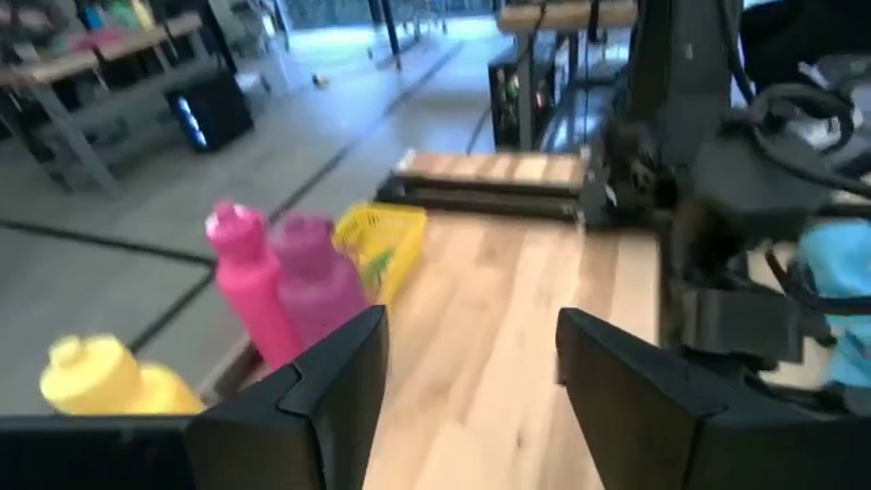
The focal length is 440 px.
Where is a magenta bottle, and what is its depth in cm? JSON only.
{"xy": [321, 293], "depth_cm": 36.9}
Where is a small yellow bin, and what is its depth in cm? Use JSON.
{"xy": [379, 229], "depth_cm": 64.2}
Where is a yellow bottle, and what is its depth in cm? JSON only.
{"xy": [95, 381], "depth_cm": 26.7}
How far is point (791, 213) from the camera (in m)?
0.22
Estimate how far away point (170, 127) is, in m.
3.81
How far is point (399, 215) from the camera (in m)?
0.61
